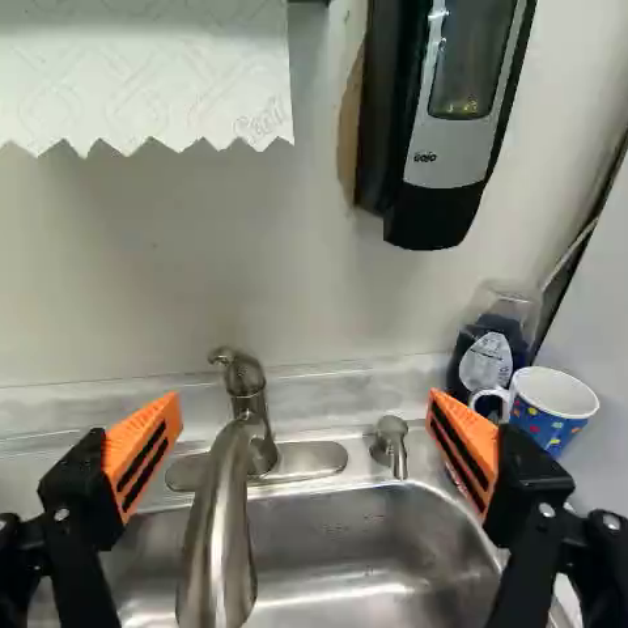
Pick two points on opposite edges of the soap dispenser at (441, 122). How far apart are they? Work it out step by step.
Real size ≈ 13.1 cm
Endpoints: (360, 116), (505, 127)
Size in pixels = √((505 − 360)² + (127 − 116)²) = 145 px
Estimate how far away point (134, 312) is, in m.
0.423
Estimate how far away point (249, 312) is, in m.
0.443
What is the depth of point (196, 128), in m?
0.158
